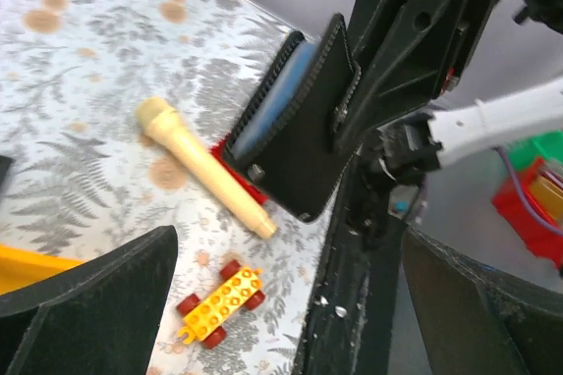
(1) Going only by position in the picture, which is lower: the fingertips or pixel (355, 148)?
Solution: the fingertips
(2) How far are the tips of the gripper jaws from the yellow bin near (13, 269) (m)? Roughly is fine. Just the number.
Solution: 0.34
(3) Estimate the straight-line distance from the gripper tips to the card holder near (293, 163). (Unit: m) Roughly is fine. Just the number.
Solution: 0.05
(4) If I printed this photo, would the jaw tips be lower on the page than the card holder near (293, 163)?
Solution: yes
